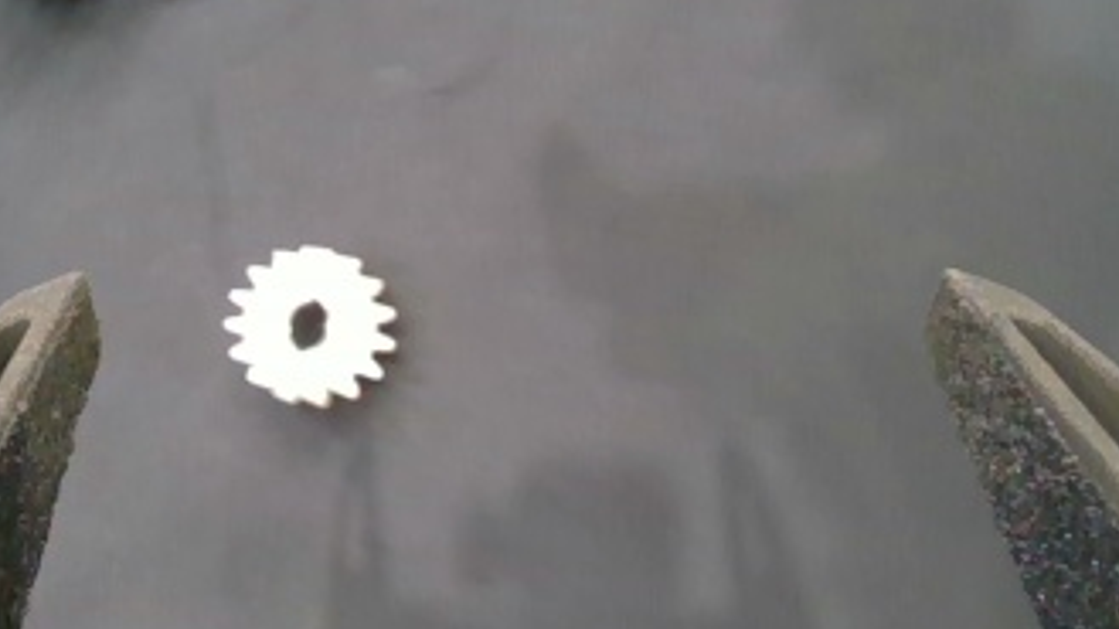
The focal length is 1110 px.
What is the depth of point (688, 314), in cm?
29.7
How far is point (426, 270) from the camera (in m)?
0.309
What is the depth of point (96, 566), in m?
0.318
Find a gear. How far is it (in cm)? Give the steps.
Location: (307, 324)
Opposite edges: (239, 309), (391, 347)
Apparent span = √((391 - 239)² + (347 - 309)²) = 157 px
True span ≈ 4.1 cm
Distance from the camera = focal length × true span / apparent span = 1110 × 4.1 / 157 = 29.0 cm
